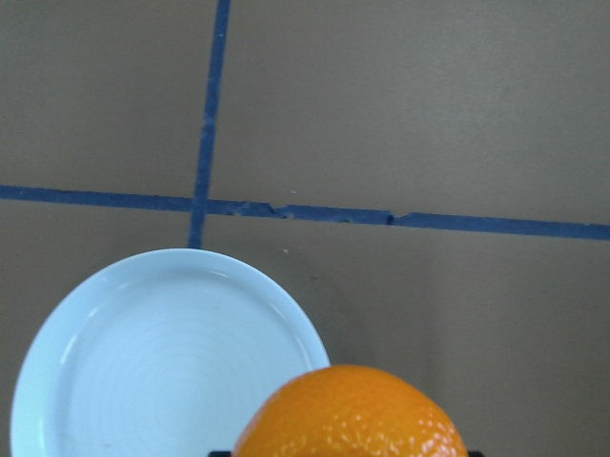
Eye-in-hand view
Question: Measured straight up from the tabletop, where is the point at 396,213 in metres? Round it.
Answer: 0.00 m

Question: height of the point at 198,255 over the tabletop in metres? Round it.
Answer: 0.02 m

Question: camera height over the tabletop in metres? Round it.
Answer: 0.28 m

